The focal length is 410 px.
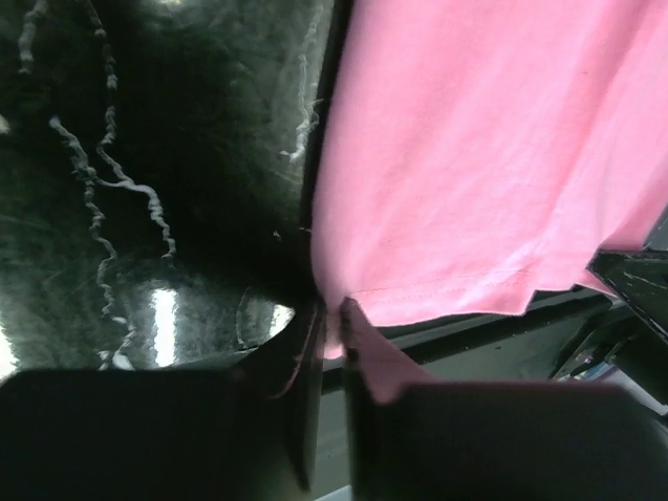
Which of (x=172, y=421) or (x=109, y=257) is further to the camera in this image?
(x=109, y=257)

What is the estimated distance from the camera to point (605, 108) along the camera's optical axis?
15.6 centimetres

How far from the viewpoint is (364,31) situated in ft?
0.316

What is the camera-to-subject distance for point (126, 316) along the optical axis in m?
0.114

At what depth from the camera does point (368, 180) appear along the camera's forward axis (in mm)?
121

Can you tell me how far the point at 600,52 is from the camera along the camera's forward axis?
0.140m

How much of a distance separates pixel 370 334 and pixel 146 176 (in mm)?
66

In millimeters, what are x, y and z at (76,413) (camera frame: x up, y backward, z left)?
(-13, -32, 21)

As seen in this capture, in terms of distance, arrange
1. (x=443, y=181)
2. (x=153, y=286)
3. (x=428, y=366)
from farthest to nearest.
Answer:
(x=428, y=366) → (x=443, y=181) → (x=153, y=286)

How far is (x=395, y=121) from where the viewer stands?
0.114 m

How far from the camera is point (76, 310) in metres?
0.106

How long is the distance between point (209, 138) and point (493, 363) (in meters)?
0.247

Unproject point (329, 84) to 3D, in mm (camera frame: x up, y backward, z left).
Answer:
(41, -102, 1)

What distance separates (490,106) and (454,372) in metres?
0.175

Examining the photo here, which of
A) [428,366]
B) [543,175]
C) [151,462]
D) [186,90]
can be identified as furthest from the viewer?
[428,366]

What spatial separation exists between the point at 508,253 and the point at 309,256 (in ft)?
0.312

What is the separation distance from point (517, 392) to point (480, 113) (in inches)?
4.47

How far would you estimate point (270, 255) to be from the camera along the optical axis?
0.414 ft

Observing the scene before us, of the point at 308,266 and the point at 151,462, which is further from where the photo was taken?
the point at 308,266

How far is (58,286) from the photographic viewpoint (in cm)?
10.0

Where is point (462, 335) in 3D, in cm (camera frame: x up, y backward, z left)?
(-5.0, -23.9, -7.6)

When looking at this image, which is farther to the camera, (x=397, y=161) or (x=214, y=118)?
(x=397, y=161)

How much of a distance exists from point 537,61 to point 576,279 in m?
0.150
